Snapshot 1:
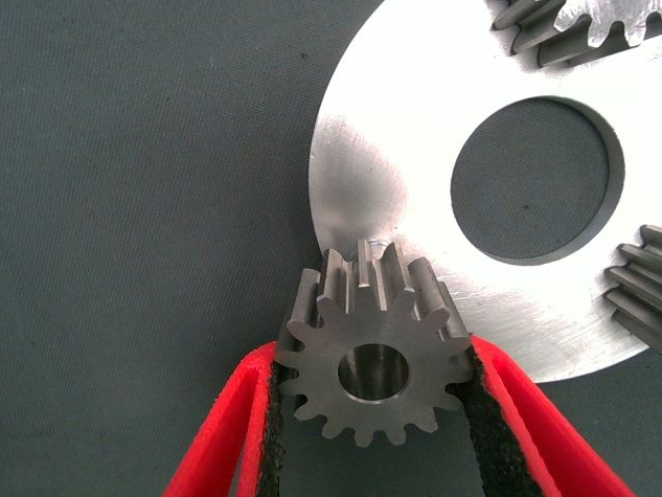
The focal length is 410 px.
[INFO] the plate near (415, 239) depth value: 0.130 meters.
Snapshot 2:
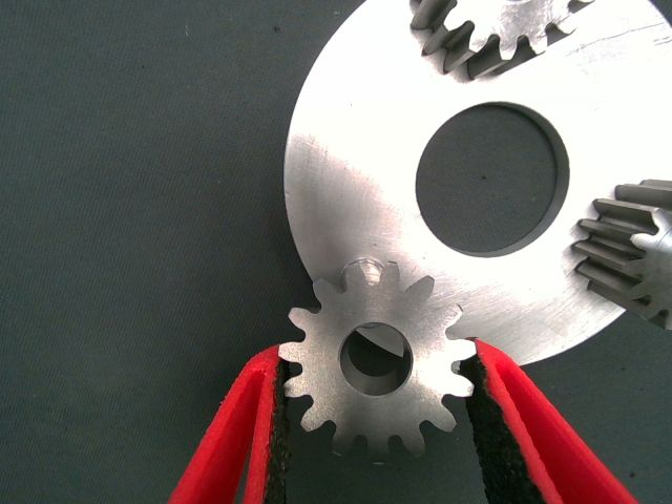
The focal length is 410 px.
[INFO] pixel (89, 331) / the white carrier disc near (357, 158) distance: 0.127 meters.
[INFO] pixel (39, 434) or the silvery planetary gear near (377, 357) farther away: Pixel (39, 434).
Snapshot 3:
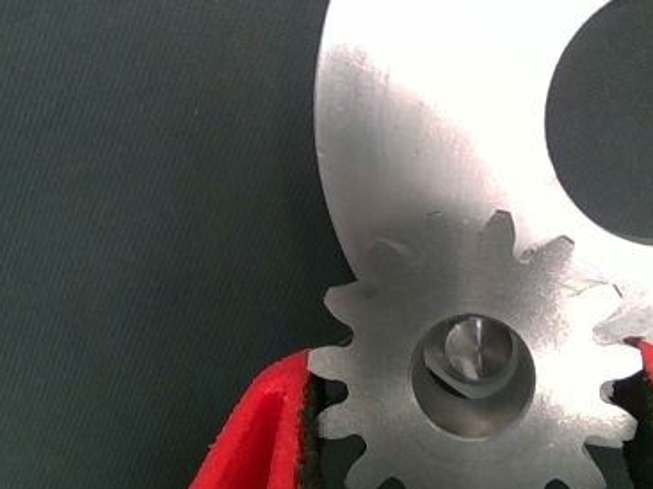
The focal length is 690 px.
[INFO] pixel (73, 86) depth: 0.146 meters.
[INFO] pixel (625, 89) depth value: 0.131 meters.
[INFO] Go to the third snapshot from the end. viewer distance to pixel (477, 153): 0.128 meters.
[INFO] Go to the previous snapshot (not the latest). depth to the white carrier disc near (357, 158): 0.134 meters.
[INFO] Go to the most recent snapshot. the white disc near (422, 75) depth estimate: 0.128 meters.
